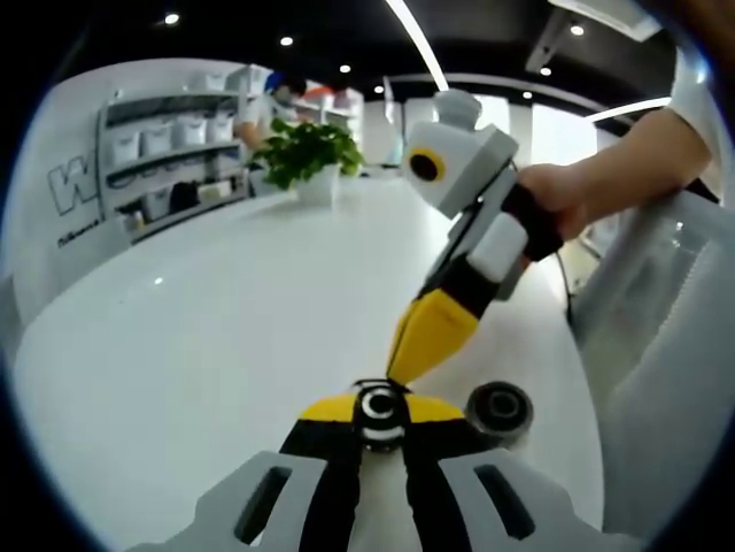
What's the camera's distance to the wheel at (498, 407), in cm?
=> 10.9 centimetres, roughly.
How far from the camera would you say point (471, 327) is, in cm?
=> 10.4 centimetres or so.
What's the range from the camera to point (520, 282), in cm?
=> It's roughly 27.4 centimetres from the lens.
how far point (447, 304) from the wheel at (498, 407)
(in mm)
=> My estimate is 69 millimetres.
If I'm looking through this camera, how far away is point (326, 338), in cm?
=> That's 19.5 centimetres.
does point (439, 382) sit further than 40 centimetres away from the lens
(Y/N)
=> N
